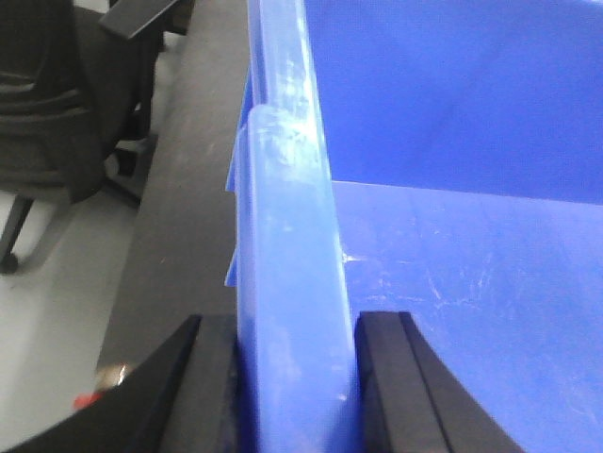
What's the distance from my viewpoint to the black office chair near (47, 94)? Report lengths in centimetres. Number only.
85.0
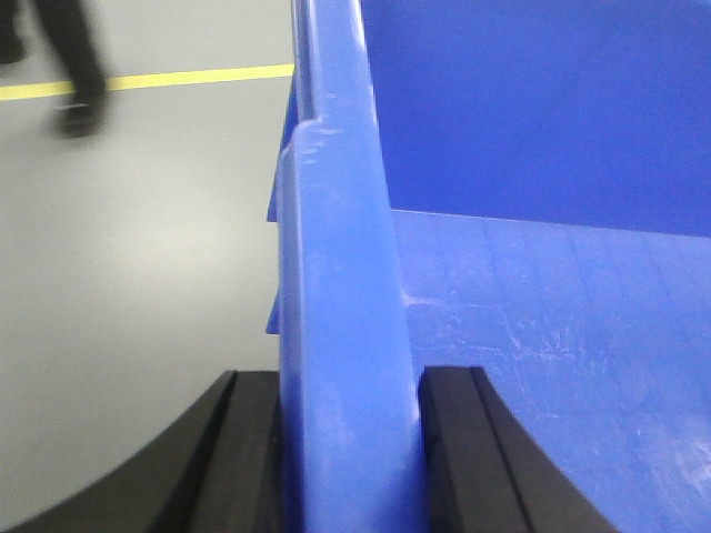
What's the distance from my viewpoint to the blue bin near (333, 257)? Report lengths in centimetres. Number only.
11.7
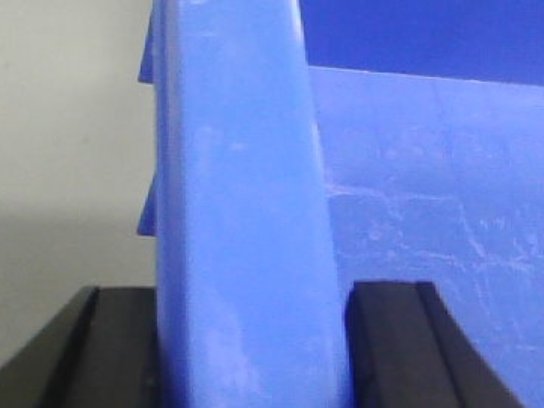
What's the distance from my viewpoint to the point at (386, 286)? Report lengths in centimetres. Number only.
10.6
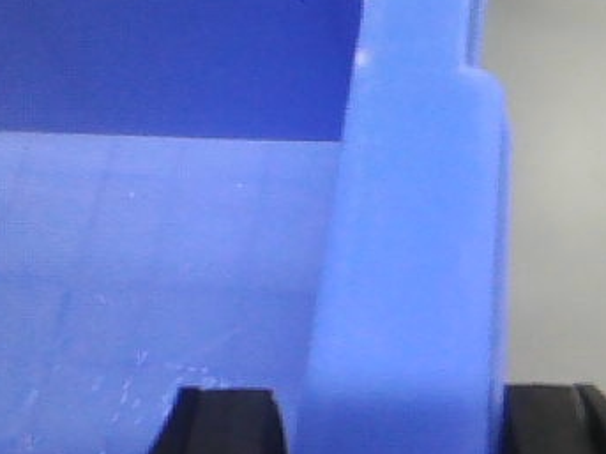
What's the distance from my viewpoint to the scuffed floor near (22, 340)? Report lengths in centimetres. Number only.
28.3
